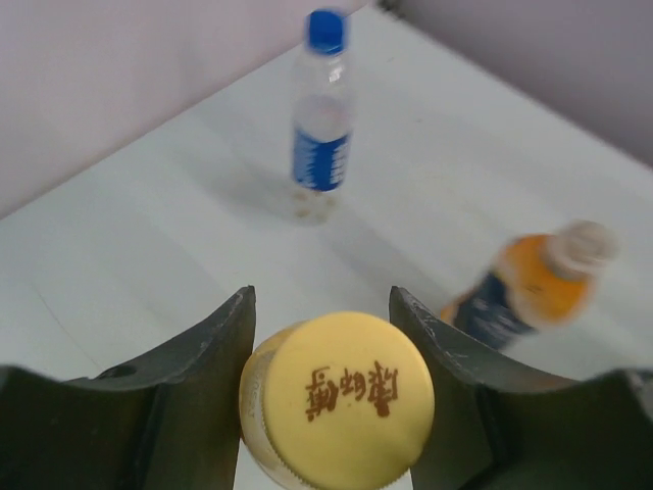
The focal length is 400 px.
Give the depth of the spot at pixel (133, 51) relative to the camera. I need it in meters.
0.437 meters, roughly.
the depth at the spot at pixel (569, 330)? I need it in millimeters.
Depth: 439 millimeters.
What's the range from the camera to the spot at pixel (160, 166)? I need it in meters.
About 0.497 meters.
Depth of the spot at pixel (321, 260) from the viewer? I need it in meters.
Its depth is about 0.454 meters.
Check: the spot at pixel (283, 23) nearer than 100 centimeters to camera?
yes
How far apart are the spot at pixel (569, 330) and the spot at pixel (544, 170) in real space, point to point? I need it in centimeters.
23.0 centimeters or so.
